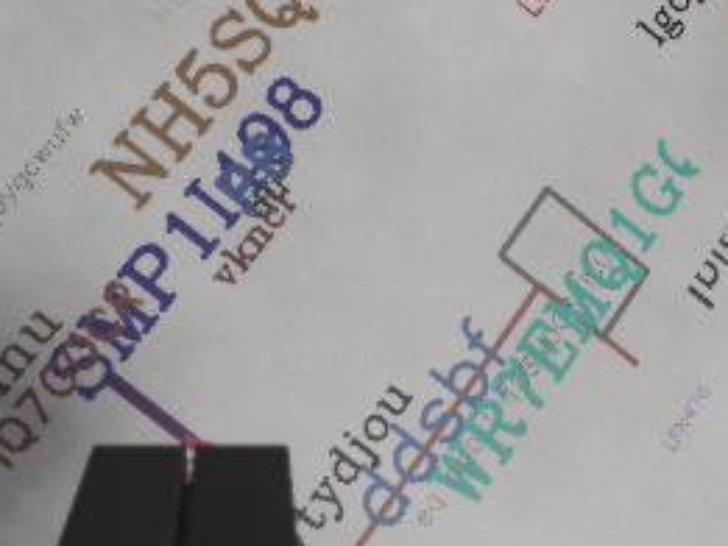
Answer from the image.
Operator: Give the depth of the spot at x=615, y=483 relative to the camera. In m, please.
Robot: Approximately 0.174 metres.
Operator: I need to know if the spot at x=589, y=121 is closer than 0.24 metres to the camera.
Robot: Yes.
